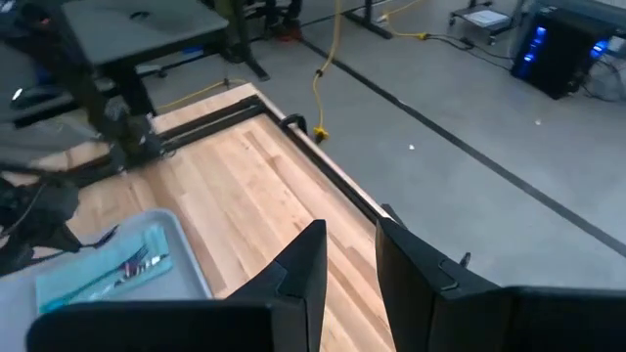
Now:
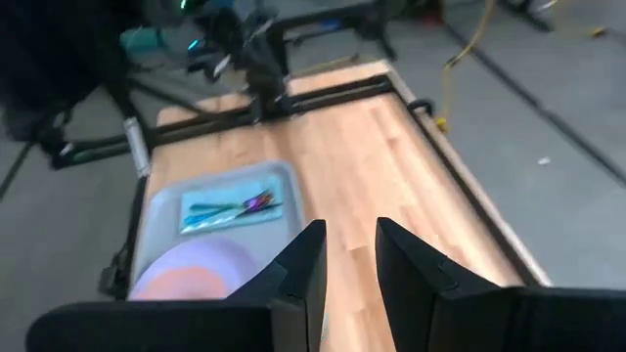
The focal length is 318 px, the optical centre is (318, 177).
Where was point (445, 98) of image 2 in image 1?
[319, 107]
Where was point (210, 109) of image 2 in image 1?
[58, 166]
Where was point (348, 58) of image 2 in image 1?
[219, 84]
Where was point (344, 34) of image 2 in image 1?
[209, 61]
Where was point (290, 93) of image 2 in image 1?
[157, 131]
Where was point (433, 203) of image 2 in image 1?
[323, 211]
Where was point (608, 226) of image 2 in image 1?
[467, 189]
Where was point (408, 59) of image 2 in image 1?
[278, 76]
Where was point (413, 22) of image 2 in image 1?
[275, 41]
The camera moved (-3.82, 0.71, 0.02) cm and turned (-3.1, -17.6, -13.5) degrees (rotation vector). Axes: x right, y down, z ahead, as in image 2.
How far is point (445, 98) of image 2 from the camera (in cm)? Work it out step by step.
Match in image 1: (319, 107)
Lens distortion: small
Corrected for the turn = (319, 107) rotated by (3.1, 17.6, 13.5) degrees = (440, 98)
Shift in x = 440 - 445 = -5 px, too small to triangulate
Depth ~ 226.7 cm
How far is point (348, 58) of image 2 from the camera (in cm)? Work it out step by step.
Match in image 1: (219, 84)
Lens distortion: small
Corrected for the turn = (219, 84) rotated by (3.1, 17.6, 13.5) degrees = (344, 60)
Shift in x = 344 - 348 = -4 px, too small to triangulate
Depth ~ 269.3 cm
